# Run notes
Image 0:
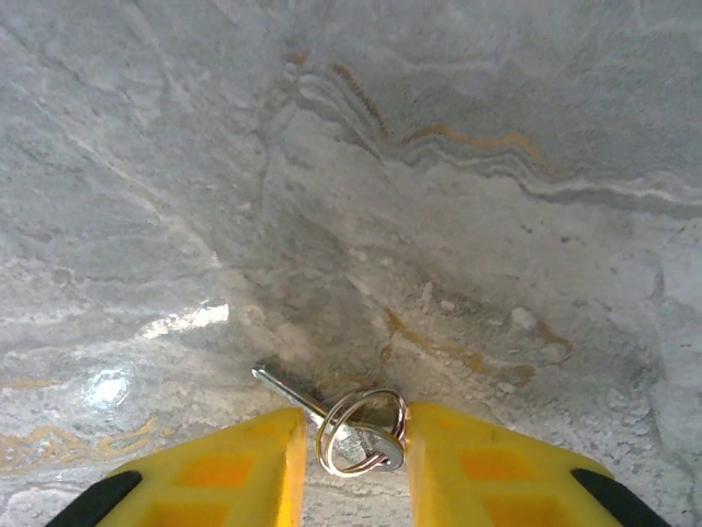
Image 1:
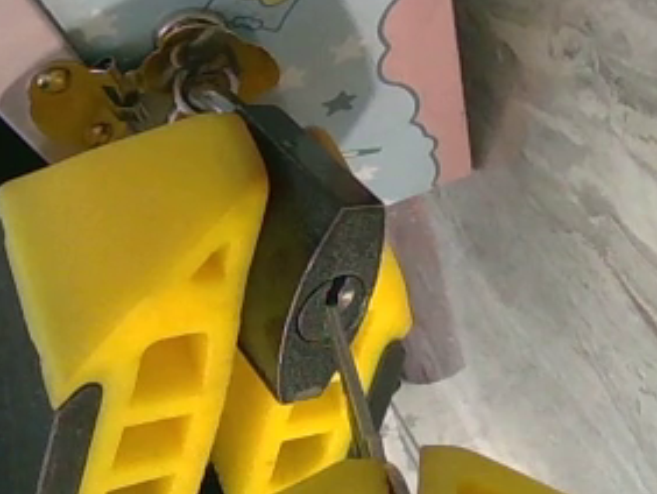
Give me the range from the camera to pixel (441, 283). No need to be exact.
Roughly 311 millimeters.
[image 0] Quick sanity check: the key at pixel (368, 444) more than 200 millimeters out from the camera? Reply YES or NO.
NO
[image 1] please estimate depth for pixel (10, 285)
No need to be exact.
Roughly 129 millimeters from the viewpoint.
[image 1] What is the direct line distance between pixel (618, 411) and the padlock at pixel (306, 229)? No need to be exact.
About 83 millimeters apart.
